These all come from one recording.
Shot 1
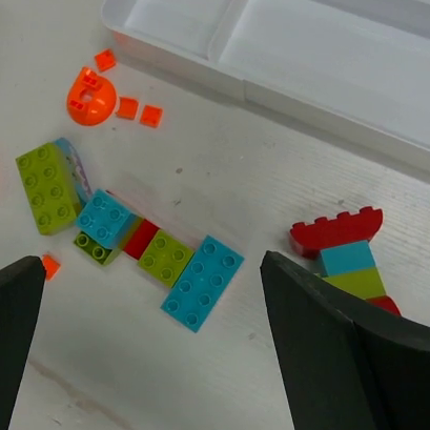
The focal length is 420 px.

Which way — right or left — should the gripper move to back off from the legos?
left
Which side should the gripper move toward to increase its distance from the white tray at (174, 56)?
left
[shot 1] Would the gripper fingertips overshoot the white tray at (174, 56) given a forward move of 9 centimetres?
No
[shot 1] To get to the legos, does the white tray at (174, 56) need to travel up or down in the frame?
down
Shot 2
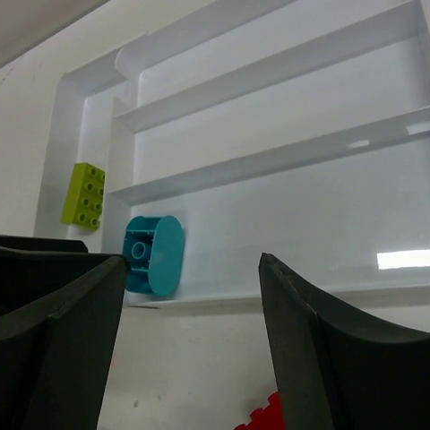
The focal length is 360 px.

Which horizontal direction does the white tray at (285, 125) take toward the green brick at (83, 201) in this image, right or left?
left
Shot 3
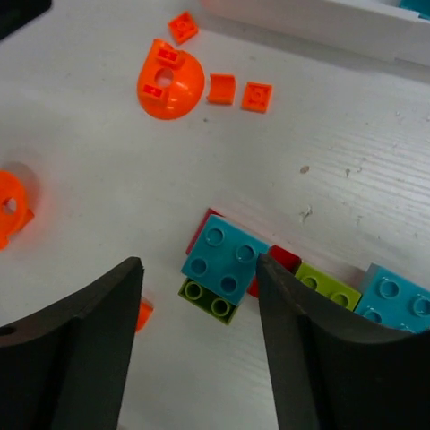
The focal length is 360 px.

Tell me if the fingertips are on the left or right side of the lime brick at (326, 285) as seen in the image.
left
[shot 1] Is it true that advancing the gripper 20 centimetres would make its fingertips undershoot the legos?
No
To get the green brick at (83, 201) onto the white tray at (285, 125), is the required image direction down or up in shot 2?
up
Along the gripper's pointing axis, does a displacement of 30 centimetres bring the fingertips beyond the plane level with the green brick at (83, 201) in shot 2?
Yes
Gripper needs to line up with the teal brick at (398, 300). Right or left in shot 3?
right
